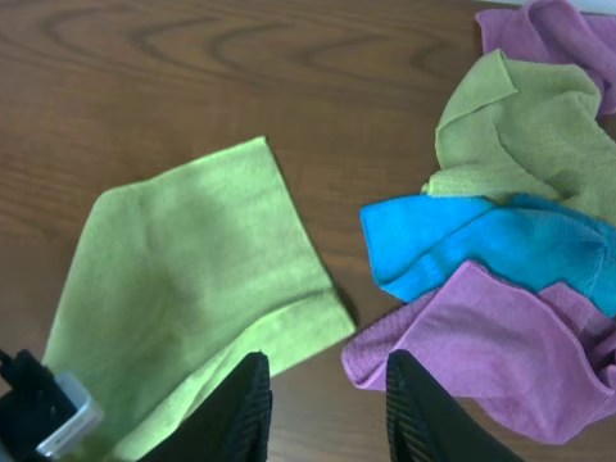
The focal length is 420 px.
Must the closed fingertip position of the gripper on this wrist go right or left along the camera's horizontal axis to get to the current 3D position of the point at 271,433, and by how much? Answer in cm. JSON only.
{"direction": "left", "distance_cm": 3.8}

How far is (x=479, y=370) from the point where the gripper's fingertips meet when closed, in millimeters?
320

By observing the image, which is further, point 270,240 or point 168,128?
point 168,128

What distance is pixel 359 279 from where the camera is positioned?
42.3 centimetres

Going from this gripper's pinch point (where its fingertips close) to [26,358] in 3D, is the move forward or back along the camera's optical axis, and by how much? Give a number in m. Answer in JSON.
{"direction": "forward", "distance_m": 0.207}

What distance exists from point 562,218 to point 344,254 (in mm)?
206

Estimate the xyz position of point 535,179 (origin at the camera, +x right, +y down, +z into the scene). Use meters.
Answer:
(0.217, -0.050, 0.387)

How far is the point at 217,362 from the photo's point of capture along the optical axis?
40.9 centimetres

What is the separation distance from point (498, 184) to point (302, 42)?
275 mm

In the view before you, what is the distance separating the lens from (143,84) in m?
0.483

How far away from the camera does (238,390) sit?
2.88 inches

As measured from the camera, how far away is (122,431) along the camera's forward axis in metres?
0.400

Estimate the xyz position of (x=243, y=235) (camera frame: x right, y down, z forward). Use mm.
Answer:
(-67, 5, 438)

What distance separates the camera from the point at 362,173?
0.447m

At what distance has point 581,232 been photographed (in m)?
0.365

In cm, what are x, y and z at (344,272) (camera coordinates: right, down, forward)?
(3.8, 4.3, 42.5)

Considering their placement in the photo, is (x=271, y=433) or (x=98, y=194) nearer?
(x=271, y=433)

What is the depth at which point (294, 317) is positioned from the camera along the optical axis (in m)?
0.417

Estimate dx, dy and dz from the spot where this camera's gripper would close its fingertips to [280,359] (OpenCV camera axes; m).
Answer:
(-0.030, 0.092, 0.314)

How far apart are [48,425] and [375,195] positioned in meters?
0.337

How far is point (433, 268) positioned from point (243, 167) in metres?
0.226

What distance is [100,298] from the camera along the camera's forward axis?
0.431m

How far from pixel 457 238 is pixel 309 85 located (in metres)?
0.236

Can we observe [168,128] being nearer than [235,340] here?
No

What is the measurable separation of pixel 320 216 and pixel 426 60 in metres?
0.222
